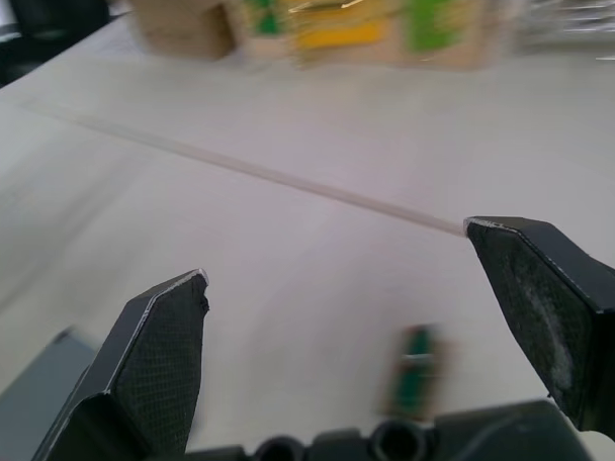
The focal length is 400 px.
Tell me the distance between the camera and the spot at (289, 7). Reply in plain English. Approximately 408 mm.
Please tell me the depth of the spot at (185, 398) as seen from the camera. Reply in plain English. Looks like 80 mm.
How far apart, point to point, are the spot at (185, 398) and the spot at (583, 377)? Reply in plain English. About 72 mm.
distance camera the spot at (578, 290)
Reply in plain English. Maybe 62 mm.
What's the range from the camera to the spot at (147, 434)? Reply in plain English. 64 mm, roughly.
